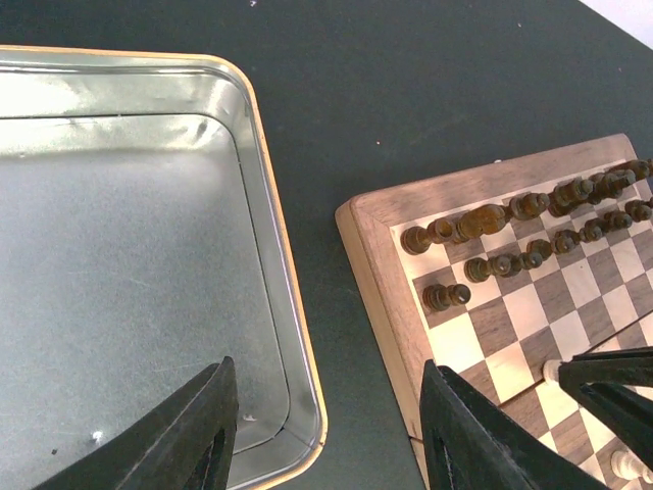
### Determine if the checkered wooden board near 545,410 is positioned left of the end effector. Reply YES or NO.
NO

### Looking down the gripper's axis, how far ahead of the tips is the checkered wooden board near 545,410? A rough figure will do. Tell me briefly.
About 11 cm.

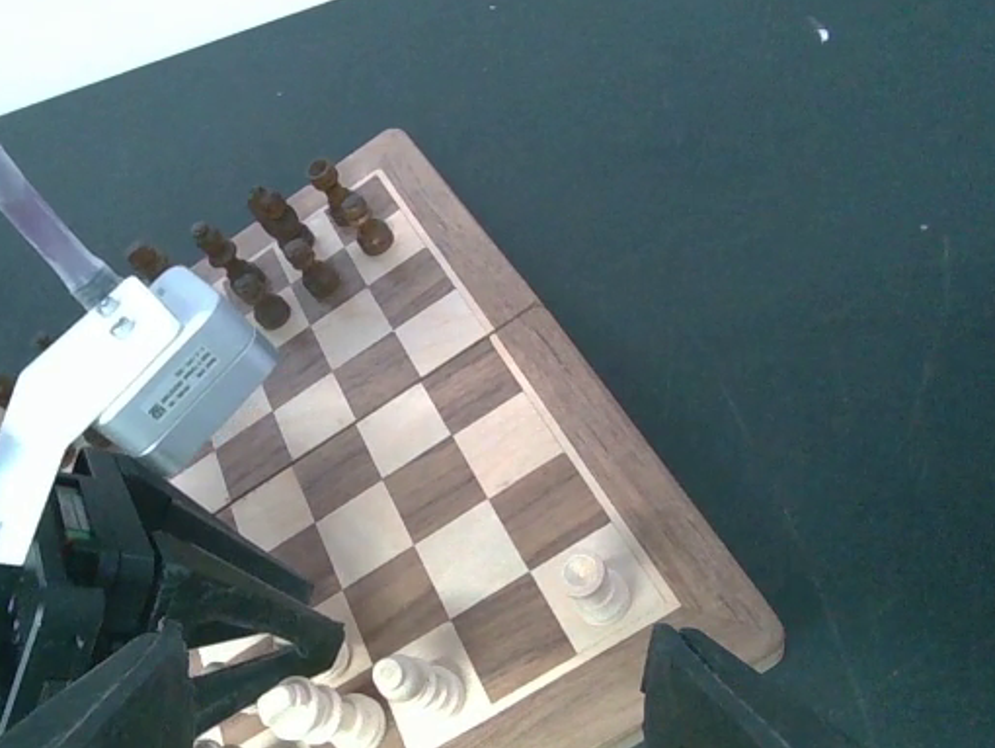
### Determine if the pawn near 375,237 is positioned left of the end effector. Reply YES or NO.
YES

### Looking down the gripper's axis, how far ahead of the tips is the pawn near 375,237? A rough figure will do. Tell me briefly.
About 26 cm.

